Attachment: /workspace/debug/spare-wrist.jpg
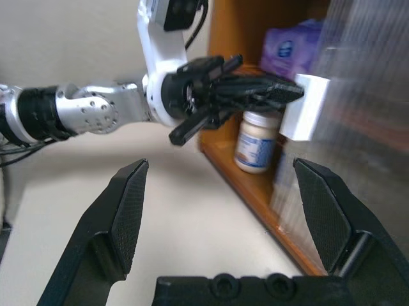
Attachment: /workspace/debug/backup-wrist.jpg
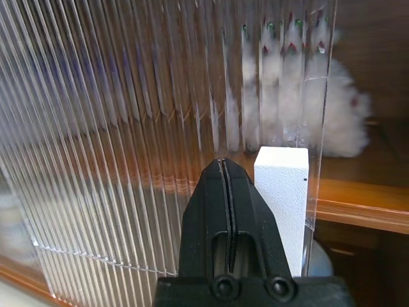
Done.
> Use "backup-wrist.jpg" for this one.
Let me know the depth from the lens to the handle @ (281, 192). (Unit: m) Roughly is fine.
About 0.10 m.
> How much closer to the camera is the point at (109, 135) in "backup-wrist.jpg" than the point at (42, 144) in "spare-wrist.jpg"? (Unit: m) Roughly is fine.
0.13 m.
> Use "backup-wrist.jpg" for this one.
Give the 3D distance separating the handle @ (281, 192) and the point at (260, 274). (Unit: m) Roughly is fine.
About 0.04 m.
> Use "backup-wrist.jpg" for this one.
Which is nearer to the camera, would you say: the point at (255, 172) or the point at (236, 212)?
The point at (236, 212).
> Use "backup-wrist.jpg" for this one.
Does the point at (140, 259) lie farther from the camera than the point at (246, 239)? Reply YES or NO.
YES.
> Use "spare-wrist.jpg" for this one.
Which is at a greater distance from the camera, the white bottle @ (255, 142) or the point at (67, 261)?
The white bottle @ (255, 142).
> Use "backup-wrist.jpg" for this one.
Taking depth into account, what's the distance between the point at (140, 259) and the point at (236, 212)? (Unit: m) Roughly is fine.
About 0.18 m.
